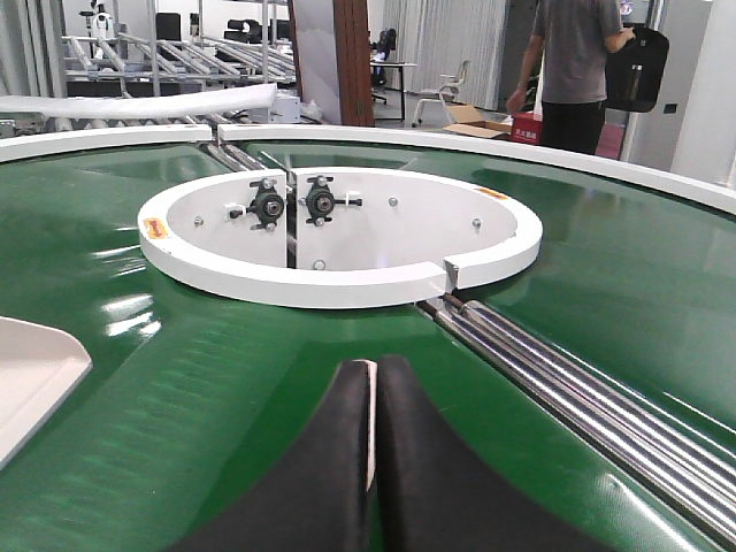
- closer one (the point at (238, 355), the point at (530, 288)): The point at (238, 355)
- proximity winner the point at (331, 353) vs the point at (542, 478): The point at (542, 478)
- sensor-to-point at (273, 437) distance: 47.0 centimetres
